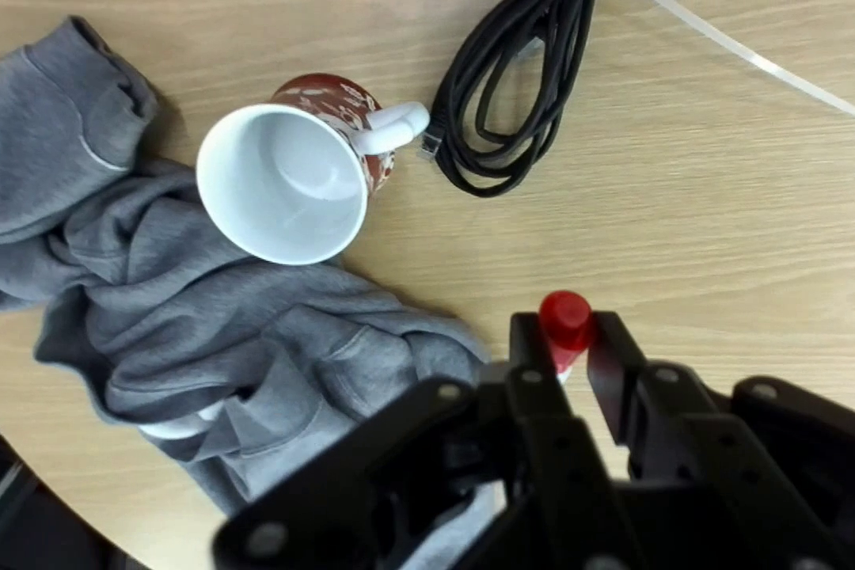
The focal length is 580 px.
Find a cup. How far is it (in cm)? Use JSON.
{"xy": [297, 151], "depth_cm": 38.9}
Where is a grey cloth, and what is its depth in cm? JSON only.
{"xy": [233, 351], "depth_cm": 39.8}
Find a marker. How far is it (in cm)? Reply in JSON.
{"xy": [564, 311], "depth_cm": 16.4}
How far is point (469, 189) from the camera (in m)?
0.384
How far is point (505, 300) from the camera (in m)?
0.444
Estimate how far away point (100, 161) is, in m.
0.362
